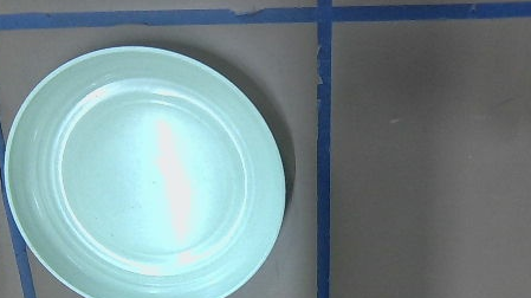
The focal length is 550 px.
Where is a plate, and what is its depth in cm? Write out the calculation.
Position in the image: (144, 179)
Edge pixels: (5, 180), (283, 180)
Apparent size = 283 - 5 = 278 px
True size ≈ 19.5 cm
Depth = focal length × true size / apparent size = 550 × 19.5 / 278 = 38.6 cm
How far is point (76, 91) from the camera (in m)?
0.376
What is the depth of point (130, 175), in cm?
40.5
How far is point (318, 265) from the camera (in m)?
0.437
